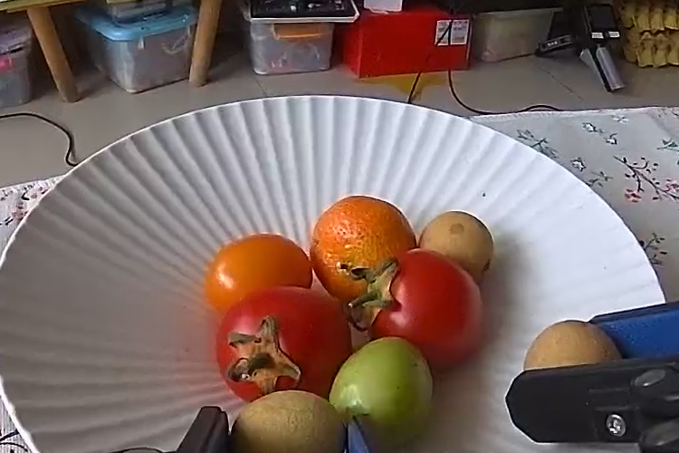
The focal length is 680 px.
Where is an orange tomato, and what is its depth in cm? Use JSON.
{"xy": [253, 263], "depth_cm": 21.1}
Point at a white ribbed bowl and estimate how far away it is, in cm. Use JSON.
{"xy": [102, 324], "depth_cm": 19.9}
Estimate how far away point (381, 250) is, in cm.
21.3
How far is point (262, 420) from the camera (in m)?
0.15
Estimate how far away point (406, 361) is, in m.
0.17
